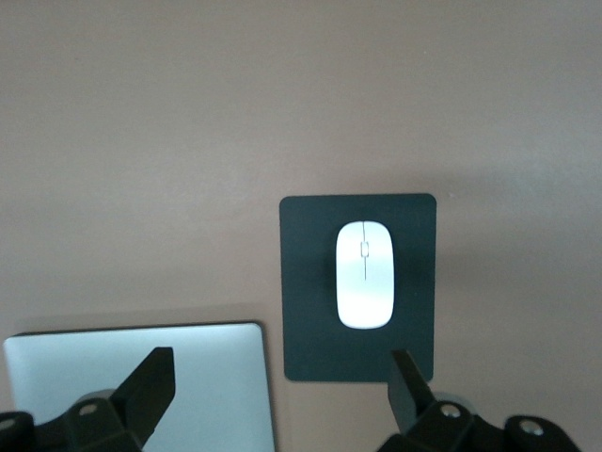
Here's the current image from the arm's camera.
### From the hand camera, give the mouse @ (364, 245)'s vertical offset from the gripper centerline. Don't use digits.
three centimetres up

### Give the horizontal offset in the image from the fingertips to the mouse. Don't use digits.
seven centimetres to the right

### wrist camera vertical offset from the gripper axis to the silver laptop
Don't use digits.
seventeen centimetres down

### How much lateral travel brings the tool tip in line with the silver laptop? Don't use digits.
nine centimetres to the left

